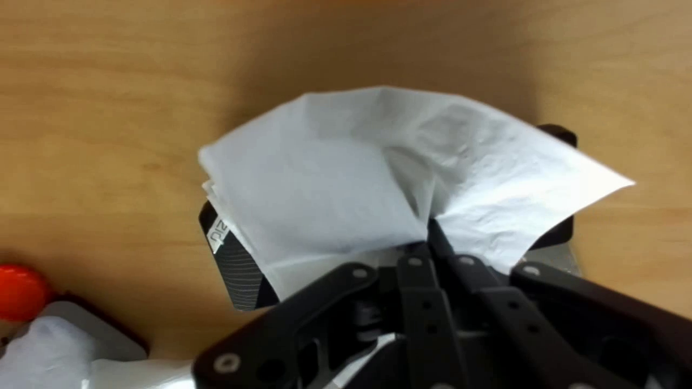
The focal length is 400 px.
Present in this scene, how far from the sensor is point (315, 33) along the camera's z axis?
0.530 feet

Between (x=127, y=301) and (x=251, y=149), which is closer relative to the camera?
(x=251, y=149)

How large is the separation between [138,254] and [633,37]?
250 millimetres

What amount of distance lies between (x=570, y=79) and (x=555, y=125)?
0.021 meters

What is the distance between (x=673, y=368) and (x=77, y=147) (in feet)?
0.708

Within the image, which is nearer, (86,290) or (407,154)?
(407,154)

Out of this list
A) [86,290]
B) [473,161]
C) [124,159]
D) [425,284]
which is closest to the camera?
[425,284]

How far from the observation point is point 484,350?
91 mm

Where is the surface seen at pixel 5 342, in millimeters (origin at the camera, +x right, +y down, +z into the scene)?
(-176, 75, 204)

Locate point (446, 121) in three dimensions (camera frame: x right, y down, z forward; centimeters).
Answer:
(3.7, -2.8, 15.0)

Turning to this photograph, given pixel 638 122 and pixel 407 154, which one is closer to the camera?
pixel 407 154

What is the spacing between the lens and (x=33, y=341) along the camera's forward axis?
0.611 ft

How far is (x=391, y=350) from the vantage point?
0.092 meters

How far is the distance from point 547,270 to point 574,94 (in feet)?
0.335

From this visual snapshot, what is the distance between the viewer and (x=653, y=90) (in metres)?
0.183

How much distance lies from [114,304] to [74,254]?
33 millimetres

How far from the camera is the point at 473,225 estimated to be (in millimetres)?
162

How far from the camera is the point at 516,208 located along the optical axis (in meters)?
0.161

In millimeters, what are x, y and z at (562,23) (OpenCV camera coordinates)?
(90, -73, 168)

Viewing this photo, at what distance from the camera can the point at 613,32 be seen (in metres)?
0.171

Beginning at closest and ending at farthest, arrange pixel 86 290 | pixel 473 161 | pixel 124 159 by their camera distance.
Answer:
1. pixel 473 161
2. pixel 124 159
3. pixel 86 290

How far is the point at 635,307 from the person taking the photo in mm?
103

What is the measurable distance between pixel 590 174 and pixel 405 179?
0.072 m
